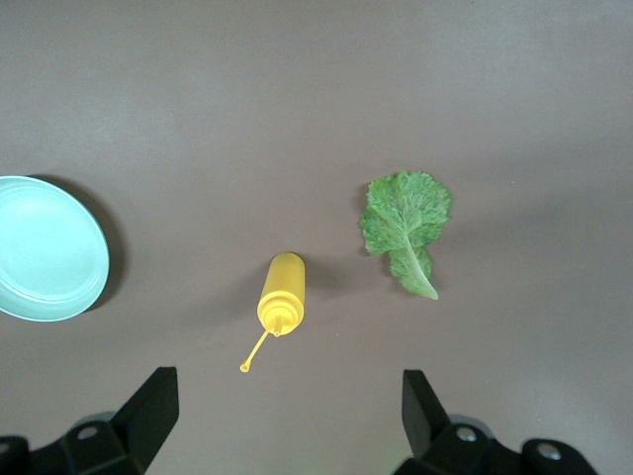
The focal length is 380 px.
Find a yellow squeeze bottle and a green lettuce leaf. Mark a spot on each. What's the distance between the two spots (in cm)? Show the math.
Yellow squeeze bottle: pixel (280, 309), depth ≈ 38.0 cm
Green lettuce leaf: pixel (406, 215), depth ≈ 48.4 cm
Offset across the image ≈ 17.9 cm
Depth offset = 48.4 - 38.0 = 10.4 cm
Total distance = sqrt(offset across the image^2 + depth offset^2) = sqrt(17.9^2 + 10.4^2) = 20.7 cm
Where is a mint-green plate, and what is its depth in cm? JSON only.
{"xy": [53, 247], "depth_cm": 51.0}
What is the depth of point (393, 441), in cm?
61.4
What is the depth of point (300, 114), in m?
0.469
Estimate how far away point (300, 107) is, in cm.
46.7
